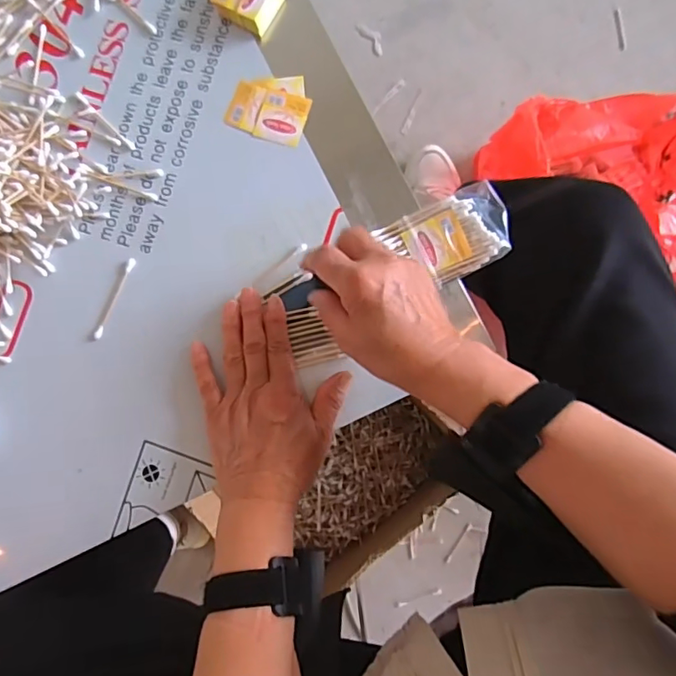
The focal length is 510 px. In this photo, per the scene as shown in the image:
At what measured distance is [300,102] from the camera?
0.43 metres

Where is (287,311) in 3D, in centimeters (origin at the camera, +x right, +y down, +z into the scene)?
(-4.2, -2.1, 41.3)

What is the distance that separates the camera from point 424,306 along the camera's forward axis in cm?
34.2

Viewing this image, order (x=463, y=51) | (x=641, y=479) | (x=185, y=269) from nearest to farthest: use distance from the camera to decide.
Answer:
(x=641, y=479) < (x=185, y=269) < (x=463, y=51)

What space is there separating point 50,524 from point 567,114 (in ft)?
2.57

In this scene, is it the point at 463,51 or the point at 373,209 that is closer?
the point at 373,209

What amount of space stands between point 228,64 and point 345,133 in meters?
0.12

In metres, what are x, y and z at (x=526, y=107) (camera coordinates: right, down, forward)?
(0.239, -0.297, 0.684)

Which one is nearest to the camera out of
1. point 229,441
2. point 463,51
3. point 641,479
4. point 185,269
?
point 641,479

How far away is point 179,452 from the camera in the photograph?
41.0cm

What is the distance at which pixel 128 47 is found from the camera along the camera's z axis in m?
0.43

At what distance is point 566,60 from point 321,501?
2.747 feet

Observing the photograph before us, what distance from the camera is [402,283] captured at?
1.110 feet

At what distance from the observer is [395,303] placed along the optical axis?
331mm

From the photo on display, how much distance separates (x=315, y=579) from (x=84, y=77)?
46.0 cm

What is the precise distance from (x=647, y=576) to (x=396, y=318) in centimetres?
18.4

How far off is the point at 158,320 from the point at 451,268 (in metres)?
0.24

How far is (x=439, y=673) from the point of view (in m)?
0.30

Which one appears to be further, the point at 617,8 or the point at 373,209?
the point at 617,8

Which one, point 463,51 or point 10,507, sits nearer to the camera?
point 10,507

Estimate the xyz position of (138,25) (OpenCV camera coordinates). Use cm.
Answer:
(-17.5, -27.4, 43.4)

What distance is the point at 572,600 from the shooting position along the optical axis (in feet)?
1.06

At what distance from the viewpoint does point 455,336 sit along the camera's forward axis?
342 mm
